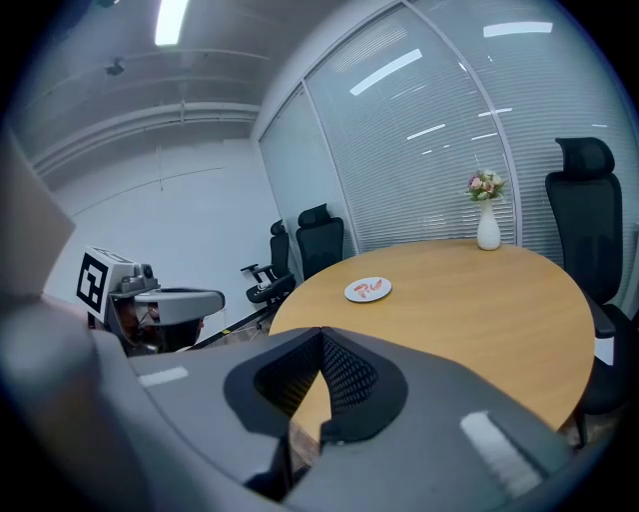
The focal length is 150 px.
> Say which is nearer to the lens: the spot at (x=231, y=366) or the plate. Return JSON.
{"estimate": "spot at (x=231, y=366)"}
